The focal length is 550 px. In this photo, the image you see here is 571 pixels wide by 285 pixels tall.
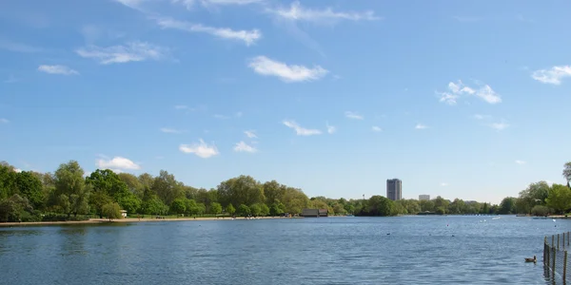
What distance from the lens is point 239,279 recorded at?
39.1 metres

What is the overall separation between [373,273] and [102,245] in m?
38.9

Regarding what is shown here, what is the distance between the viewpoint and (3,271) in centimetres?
4275

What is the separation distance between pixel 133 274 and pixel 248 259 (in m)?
13.6

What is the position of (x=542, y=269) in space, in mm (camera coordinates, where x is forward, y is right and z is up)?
(44125, 20586, -10160)

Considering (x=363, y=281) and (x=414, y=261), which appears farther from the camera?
(x=414, y=261)

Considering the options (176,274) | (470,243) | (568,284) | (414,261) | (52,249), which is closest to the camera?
(568,284)

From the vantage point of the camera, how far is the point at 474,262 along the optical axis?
5053cm

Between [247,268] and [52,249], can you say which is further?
[52,249]

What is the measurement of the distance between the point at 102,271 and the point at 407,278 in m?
23.4

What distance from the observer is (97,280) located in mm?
38188

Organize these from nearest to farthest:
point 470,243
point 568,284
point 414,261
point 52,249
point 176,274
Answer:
point 568,284
point 176,274
point 414,261
point 52,249
point 470,243

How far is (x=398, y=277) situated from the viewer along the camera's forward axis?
132 feet

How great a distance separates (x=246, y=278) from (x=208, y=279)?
270 centimetres

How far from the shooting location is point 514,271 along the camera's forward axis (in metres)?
43.9

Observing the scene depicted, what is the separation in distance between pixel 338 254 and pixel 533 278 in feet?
77.3

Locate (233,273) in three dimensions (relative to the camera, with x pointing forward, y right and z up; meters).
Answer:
(42.59, -4.00, -10.10)

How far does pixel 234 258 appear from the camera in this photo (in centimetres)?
5362

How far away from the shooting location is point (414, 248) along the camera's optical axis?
68.2 meters

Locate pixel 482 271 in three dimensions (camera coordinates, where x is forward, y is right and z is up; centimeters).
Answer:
(4403, 1576, -1029)

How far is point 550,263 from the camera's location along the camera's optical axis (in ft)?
149

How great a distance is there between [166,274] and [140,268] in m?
4.43

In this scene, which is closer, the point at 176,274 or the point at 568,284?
the point at 568,284
